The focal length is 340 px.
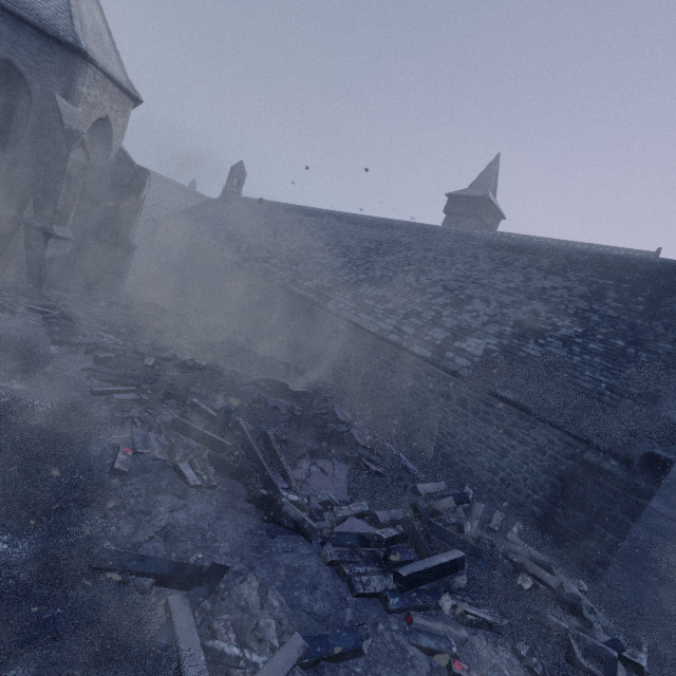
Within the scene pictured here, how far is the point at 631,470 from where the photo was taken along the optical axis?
275 inches

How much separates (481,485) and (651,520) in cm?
946

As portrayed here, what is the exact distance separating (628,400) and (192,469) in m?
9.48

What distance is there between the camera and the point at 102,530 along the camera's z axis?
14.2 feet

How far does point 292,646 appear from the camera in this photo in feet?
12.2

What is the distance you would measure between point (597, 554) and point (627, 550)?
163 inches

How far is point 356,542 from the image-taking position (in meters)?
5.55

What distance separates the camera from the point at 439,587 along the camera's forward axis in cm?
541

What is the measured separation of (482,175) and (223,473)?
34.2m

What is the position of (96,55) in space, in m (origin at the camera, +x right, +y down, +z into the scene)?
(-7.58, -8.87, 10.61)

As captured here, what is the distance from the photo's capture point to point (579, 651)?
16.1 ft

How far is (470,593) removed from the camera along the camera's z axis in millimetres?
5586

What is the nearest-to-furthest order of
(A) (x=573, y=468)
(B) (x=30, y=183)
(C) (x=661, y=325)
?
(A) (x=573, y=468) < (C) (x=661, y=325) < (B) (x=30, y=183)

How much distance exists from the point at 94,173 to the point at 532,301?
54.3ft

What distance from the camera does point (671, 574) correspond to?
8.94 meters

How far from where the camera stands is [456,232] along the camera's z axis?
716 inches

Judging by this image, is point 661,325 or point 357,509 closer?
point 357,509

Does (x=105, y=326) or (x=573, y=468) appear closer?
(x=573, y=468)

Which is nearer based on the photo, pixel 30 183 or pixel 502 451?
pixel 502 451

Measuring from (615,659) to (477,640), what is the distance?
6.39 ft

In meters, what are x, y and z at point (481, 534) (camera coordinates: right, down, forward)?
(2.87, 3.95, 6.78)

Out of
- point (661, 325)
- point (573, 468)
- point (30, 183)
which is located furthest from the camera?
point (30, 183)

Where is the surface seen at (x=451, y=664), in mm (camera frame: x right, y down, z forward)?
(1451, 4179, 4320)
